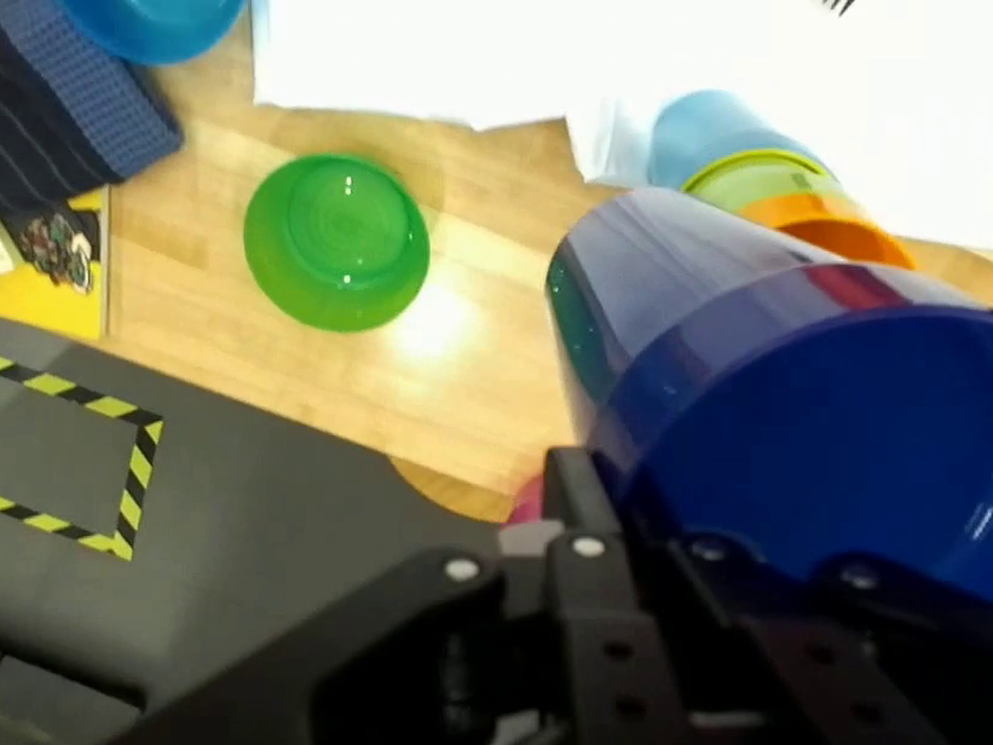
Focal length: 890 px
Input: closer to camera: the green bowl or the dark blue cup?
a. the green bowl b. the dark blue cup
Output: b.
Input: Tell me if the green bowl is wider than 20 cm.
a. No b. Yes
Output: a.
